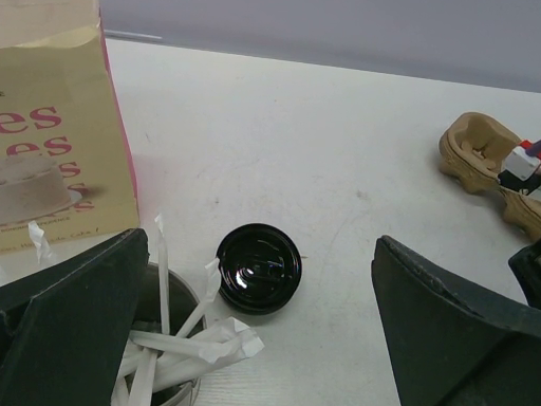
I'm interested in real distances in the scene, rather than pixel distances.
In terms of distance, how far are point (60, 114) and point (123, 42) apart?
15.31 inches

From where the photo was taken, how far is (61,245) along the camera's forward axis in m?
0.444

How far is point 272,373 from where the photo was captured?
41.7cm

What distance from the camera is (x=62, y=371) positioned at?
0.305 ft

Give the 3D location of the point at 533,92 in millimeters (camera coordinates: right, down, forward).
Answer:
(510, -214, 791)

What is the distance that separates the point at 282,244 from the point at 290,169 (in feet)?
0.489

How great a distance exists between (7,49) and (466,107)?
664mm

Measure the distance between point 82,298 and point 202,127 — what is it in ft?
1.591

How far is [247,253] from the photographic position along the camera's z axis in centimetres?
42.9

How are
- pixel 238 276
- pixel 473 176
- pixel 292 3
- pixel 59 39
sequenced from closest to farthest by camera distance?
pixel 59 39 < pixel 238 276 < pixel 473 176 < pixel 292 3

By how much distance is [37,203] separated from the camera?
0.368m

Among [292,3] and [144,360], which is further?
[292,3]

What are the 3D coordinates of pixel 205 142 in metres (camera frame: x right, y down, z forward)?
(-0.087, -0.081, 0.555)

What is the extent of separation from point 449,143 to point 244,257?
320 mm

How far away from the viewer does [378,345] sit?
0.450 meters

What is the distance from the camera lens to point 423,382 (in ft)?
0.326

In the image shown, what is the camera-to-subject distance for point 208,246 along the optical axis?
1.564 feet

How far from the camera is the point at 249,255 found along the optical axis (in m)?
0.430

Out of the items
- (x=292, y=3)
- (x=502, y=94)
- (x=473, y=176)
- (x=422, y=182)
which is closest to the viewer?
(x=473, y=176)

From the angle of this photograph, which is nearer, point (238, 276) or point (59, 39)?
point (59, 39)

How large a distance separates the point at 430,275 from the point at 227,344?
0.154 m

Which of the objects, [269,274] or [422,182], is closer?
[269,274]

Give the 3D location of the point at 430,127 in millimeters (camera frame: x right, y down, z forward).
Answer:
(251, -119, 647)
